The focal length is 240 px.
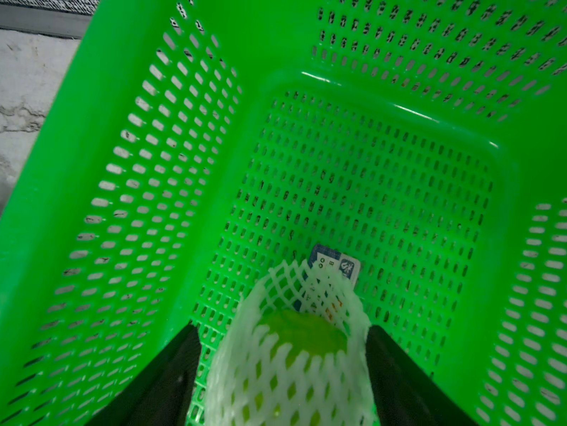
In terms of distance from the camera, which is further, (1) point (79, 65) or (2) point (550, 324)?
(2) point (550, 324)

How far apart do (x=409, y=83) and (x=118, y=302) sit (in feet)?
0.69

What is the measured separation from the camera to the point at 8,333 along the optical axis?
8.5cm

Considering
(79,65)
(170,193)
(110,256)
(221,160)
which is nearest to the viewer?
(79,65)

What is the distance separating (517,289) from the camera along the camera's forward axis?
5.63 inches

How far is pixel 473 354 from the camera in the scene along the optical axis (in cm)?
15.3

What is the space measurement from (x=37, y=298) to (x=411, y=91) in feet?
0.71

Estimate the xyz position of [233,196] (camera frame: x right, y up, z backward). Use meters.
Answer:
(-0.036, 0.011, -0.169)

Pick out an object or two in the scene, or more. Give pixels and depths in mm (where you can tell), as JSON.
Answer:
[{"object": "small printed label", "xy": [335, 264], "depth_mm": 161}, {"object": "green basket", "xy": [99, 147], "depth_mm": 92}, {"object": "yellow-green custard apple", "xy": [303, 332]}, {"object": "white foam net", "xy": [284, 376]}]

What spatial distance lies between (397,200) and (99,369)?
0.660 feet

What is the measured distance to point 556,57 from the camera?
4.40 inches

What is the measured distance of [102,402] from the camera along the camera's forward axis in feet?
0.46

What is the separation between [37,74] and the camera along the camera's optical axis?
7.51 inches

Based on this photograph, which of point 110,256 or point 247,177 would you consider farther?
point 247,177

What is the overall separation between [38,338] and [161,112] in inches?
4.06

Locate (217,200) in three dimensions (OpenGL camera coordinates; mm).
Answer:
(-47, 8, -169)

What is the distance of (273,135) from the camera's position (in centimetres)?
17.1

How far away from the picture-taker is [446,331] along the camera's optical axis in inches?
6.22
